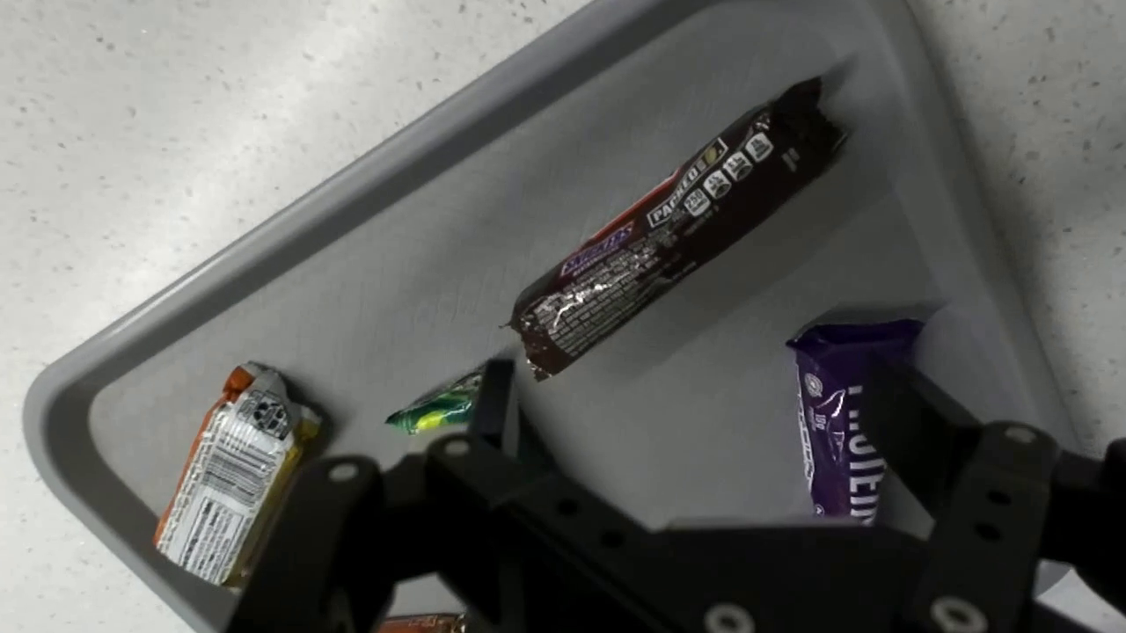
Of the green bar at <440, 405> and the dark brown bar at <668, 229>, which sits deeper in the scene?
Answer:
green bar
So how long's the dark brown bar at <668, 229>, in m? Digits only.
Answer:
0.131
What's the straight distance from the dark brown bar at <668, 229> over to the green bar at <440, 405>, in m? Digits only.
Answer:
0.121
